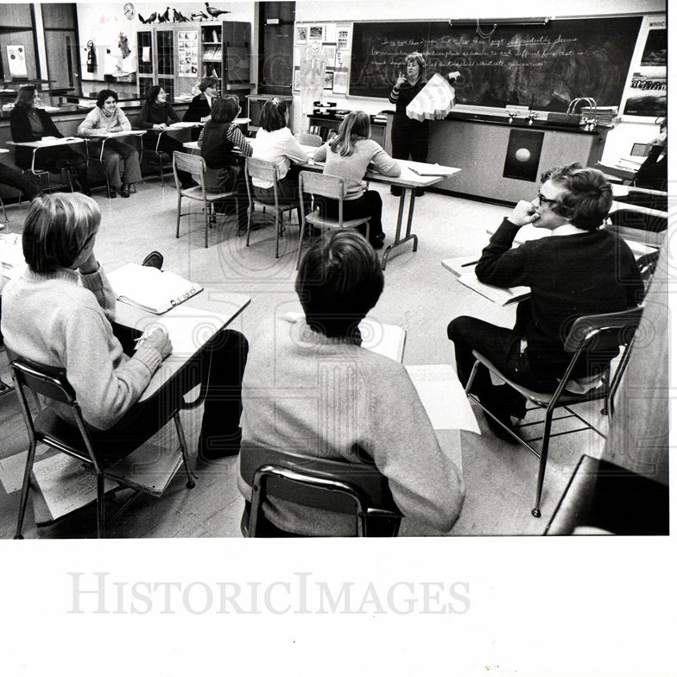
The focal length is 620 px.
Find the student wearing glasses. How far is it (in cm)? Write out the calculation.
Pixel: (553, 287)
Endpoints: (486, 421), (600, 173)
Span in the image = √((600 − 486)² + (421 − 173)²) = 273 px
Physical span ≈ 104.2 cm
Distance from the camera = focal length × physical span / span in the image = 620 × 104.2 / 273 = 236.6 cm
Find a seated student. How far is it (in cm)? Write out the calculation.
Pixel: (344, 395)
Endpoints: (300, 263), (412, 522)
Span in the image = √((412 − 300)² + (522 − 263)²) = 282 px
Physical span ≈ 73.0 cm
Distance from the camera = focal length × physical span / span in the image = 620 × 73.0 / 282 = 160.5 cm
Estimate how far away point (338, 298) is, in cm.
158.4
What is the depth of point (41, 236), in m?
1.863
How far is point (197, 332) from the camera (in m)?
2.160
